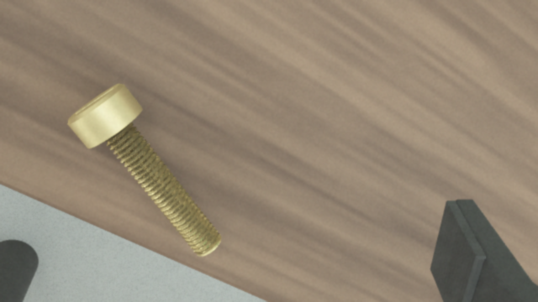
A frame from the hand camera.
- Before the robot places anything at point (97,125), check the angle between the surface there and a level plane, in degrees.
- 9°
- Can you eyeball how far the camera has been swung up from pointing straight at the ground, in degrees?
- 20°
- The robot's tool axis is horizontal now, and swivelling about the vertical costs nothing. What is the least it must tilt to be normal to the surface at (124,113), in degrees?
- 52°
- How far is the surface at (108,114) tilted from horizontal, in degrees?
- 15°
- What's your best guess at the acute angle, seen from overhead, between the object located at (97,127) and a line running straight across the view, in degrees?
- 57°
